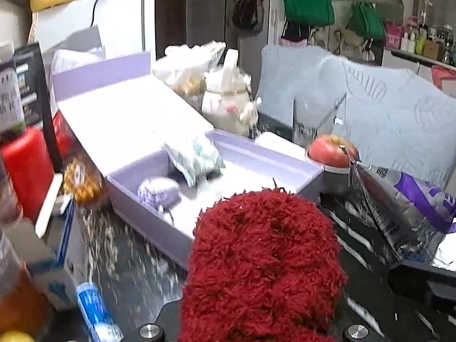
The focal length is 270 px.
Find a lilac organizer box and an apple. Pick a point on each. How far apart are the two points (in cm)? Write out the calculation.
Lilac organizer box: pixel (120, 110), depth ~ 41.5 cm
Apple: pixel (326, 148), depth ~ 38.4 cm
Offset across the image ~ 35.1 cm
Depth offset = 41.5 - 38.4 = 3.1 cm
Total distance = sqrt(offset across the image**2 + depth offset**2) = sqrt(35.1**2 + 3.1**2) = 35.2 cm
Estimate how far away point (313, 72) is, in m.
0.878
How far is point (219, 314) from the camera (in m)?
0.073
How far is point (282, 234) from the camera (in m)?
0.091
